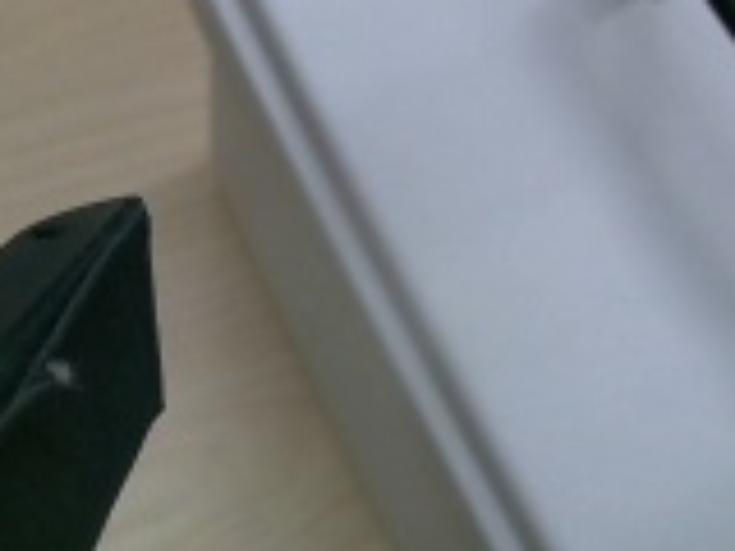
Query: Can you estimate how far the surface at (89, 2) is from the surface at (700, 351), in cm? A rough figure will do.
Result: 25
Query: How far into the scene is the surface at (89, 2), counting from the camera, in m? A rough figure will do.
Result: 0.35
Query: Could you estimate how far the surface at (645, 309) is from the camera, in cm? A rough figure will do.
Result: 19
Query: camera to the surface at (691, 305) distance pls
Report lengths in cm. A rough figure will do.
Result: 19
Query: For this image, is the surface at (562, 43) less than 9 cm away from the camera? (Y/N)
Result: N.
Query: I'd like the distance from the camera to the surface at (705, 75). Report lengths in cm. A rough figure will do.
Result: 21
